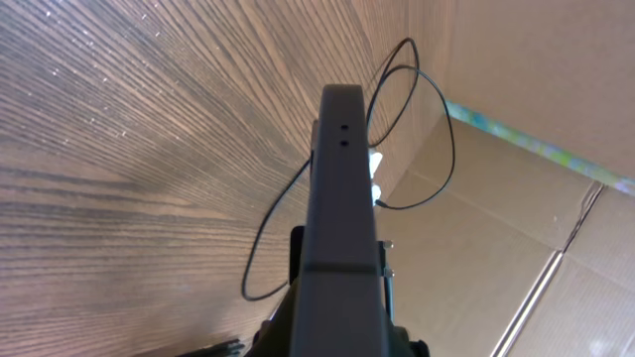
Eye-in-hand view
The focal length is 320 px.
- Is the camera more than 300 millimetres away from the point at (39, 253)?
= no
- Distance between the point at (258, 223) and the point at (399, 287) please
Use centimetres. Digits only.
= 61.2
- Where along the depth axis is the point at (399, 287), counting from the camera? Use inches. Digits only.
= 35.4
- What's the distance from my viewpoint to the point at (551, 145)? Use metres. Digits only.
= 0.832
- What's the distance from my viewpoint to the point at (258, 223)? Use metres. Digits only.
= 0.426
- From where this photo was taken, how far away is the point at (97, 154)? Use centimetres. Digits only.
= 21.2
